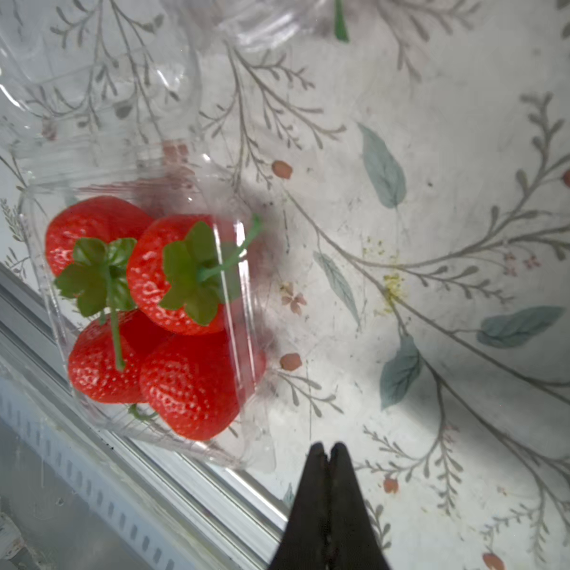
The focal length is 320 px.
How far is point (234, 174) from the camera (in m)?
0.120
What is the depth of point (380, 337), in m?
0.115
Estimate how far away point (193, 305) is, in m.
0.099
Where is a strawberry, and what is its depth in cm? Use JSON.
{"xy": [186, 371], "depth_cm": 11.0}
